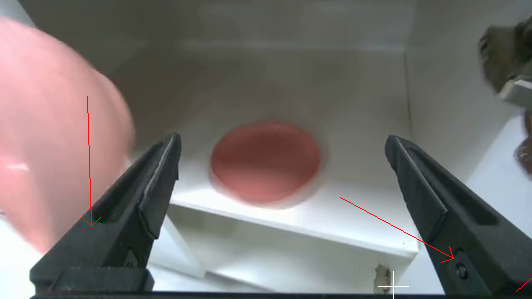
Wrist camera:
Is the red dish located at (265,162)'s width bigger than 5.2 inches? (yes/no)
Yes
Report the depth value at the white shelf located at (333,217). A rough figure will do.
15 inches
